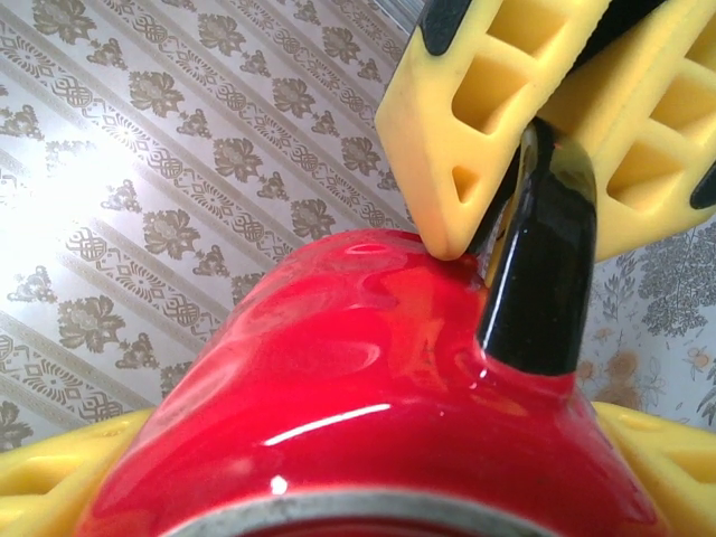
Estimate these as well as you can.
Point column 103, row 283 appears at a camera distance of 52.0 cm.
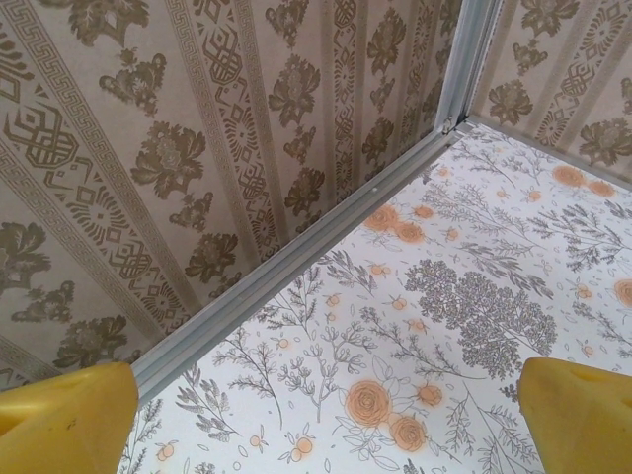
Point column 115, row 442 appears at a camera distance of 8.6 cm.
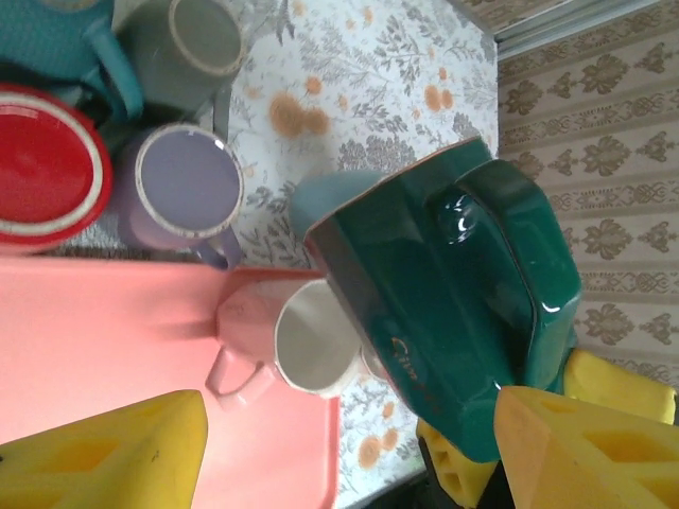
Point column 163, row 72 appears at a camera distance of 25.9 cm.
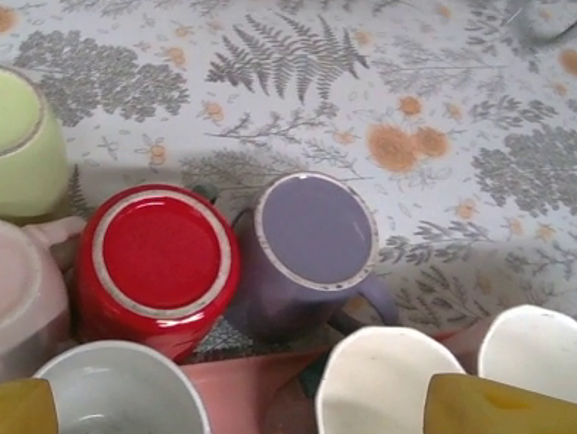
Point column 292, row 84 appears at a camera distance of 48.0 cm.
